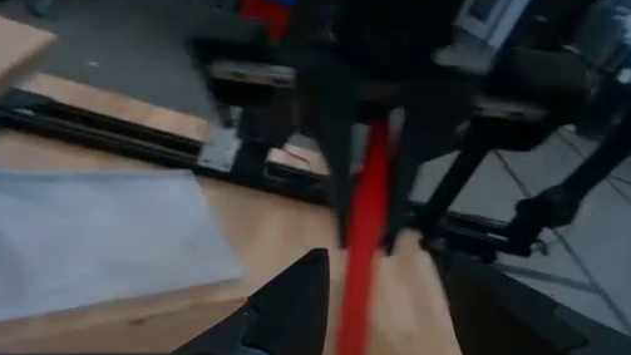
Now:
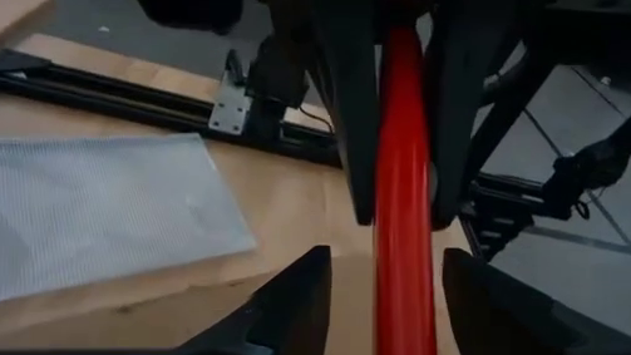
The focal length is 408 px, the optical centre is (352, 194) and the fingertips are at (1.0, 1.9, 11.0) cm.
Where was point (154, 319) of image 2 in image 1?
[149, 335]
